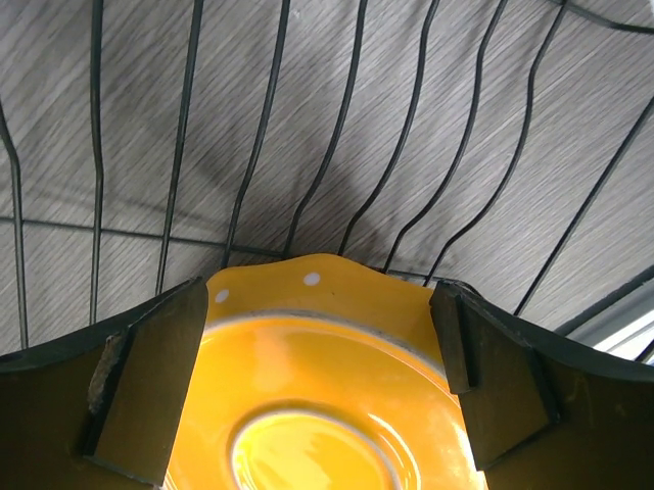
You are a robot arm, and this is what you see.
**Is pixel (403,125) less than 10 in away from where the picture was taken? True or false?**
True.

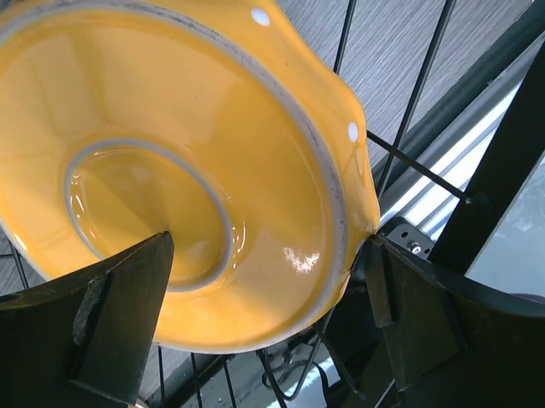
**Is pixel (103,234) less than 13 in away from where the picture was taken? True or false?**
True.

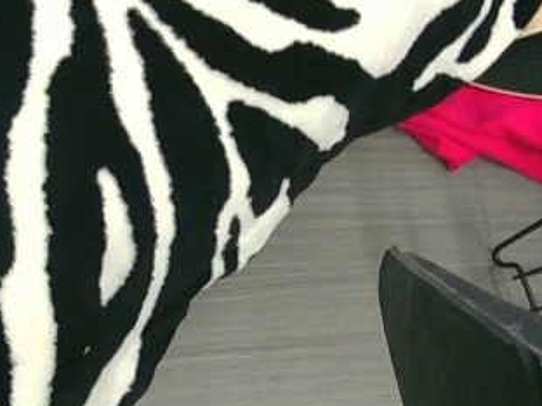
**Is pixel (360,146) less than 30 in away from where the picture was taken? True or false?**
True.

